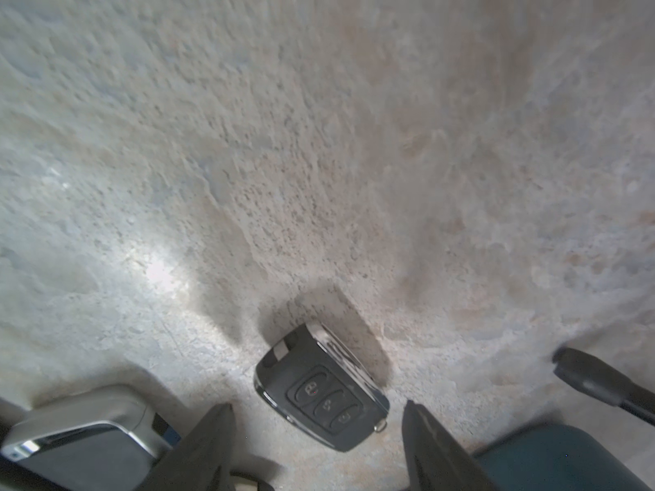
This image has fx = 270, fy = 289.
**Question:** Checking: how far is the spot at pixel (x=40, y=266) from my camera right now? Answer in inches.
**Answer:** 3.0 in

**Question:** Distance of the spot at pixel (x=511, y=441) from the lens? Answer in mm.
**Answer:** 174 mm

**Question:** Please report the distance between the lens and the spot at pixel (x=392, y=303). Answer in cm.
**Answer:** 11.1 cm

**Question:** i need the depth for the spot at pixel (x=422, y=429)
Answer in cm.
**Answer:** 7.6 cm

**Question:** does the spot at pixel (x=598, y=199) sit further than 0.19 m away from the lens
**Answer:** nope

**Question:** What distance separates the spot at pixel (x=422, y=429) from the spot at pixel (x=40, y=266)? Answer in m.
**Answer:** 0.118 m

